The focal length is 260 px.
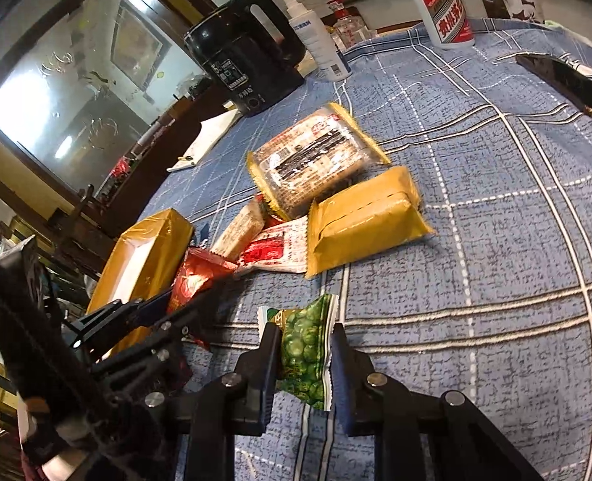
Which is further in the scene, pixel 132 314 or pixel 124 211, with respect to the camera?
pixel 124 211

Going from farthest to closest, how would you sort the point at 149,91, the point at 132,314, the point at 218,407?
1. the point at 149,91
2. the point at 132,314
3. the point at 218,407

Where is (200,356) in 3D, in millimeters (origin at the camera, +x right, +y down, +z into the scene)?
(-76, 90, 179)

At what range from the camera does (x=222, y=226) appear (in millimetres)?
271

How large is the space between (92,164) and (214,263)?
1.55 m

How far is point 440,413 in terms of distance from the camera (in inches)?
2.20

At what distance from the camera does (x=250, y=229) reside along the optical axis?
0.19m

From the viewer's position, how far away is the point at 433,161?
0.16m

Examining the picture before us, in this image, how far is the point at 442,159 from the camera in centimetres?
15.9

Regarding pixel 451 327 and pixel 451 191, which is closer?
pixel 451 327

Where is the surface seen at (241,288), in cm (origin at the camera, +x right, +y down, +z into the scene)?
(-4.2, 3.7, 19.7)

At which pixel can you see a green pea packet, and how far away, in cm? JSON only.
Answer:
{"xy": [307, 350], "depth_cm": 10.9}

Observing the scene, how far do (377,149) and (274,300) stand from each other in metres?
0.14

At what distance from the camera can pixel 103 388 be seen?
83mm

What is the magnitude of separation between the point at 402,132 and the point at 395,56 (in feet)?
0.78

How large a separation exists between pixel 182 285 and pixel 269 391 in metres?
0.13

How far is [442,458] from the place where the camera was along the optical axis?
0.142ft

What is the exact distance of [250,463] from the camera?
0.11 meters
